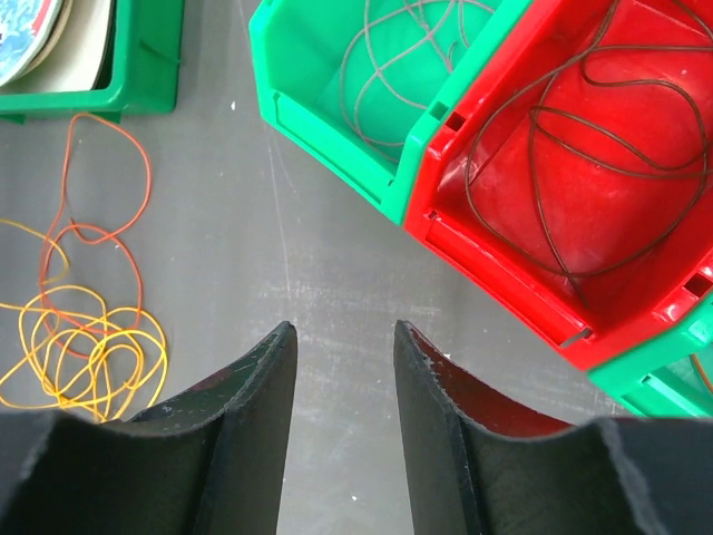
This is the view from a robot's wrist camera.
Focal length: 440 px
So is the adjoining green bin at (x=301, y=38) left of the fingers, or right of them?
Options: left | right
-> left
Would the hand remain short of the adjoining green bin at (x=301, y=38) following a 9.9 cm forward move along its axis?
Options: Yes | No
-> Yes
